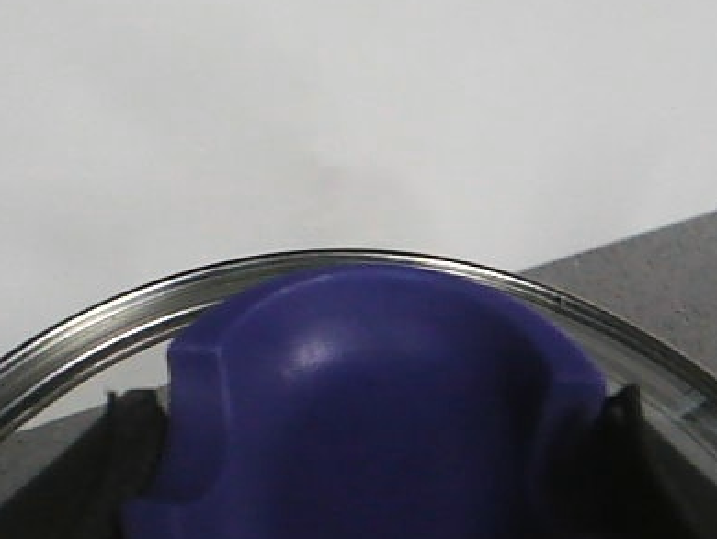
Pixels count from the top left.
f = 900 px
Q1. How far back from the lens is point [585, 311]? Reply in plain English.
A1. Roughly 18.7 cm from the viewpoint.

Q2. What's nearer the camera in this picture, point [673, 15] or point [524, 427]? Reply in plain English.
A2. That would be point [524, 427].

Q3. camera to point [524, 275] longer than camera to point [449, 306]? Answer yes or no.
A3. yes

